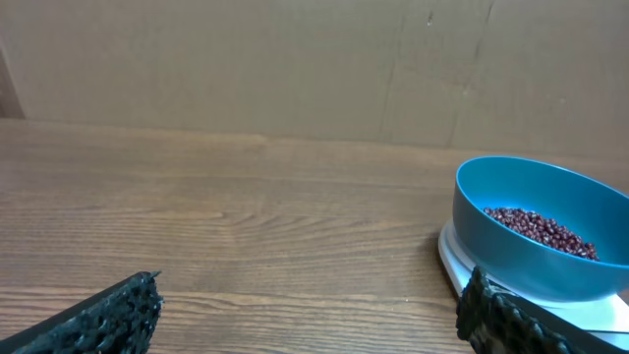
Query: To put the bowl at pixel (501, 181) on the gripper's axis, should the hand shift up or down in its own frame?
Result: down
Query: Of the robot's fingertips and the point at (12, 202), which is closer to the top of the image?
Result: the point at (12, 202)
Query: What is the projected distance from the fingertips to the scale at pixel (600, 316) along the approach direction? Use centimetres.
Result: 12.4cm
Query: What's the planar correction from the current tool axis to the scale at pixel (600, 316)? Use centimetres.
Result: 24.7cm right and 15.6cm down
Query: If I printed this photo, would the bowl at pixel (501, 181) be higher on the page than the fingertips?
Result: yes
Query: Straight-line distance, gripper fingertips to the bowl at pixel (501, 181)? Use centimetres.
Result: 34.8cm
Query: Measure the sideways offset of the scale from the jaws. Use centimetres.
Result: 24.7cm right
